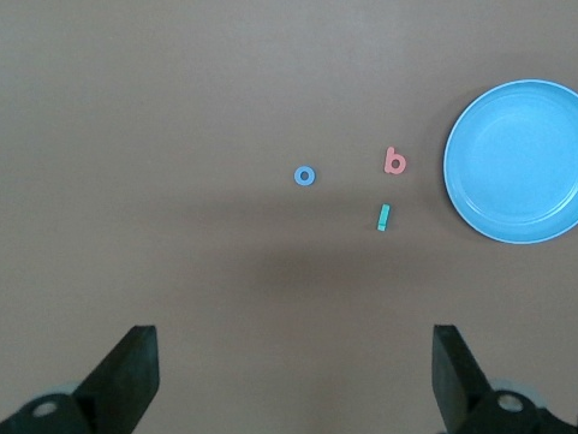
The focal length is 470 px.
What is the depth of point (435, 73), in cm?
56.5
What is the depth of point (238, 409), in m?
0.626
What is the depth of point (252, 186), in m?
0.587
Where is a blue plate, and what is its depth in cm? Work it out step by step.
Position in the image: (526, 153)
Endpoints: (526, 79), (526, 243)
Apparent span = 243 − 79 = 164 px
Actual span ≈ 19.8 cm
Distance from the camera = focal length × actual span / apparent span = 470 × 19.8 / 164 = 56.7 cm
